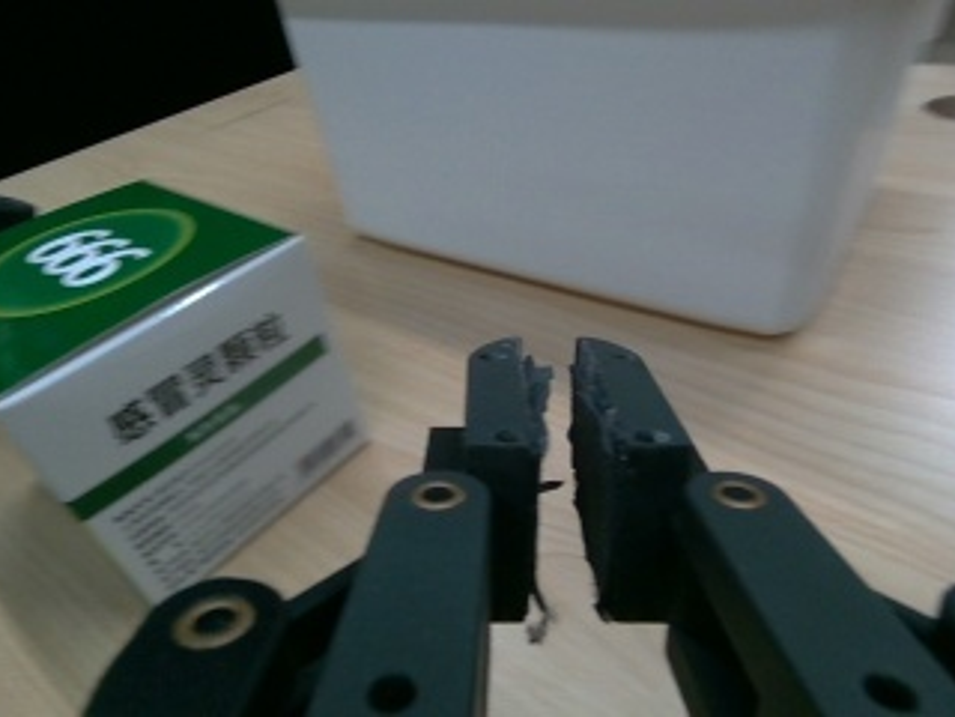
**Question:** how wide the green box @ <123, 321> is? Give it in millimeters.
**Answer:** 71 mm.

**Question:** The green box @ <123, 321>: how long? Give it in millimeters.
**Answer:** 104 mm.

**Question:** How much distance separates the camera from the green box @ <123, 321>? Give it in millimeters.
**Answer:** 134 mm.

